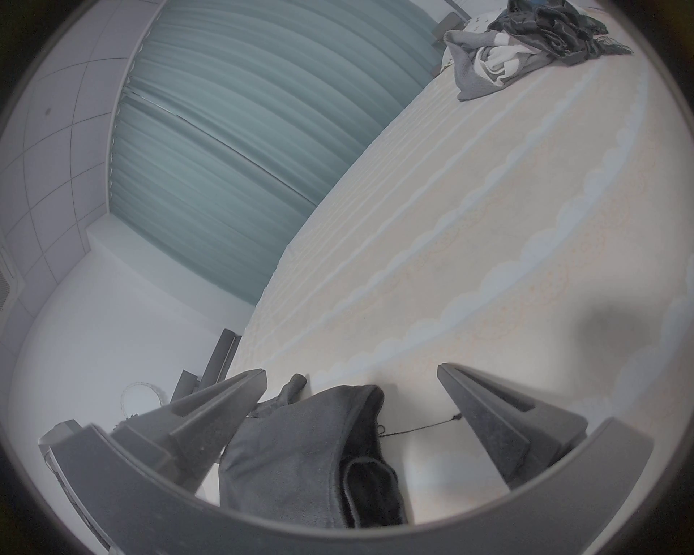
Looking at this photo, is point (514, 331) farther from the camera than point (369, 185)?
no
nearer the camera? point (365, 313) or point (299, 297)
point (365, 313)
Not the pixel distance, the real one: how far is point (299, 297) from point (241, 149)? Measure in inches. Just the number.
57.0
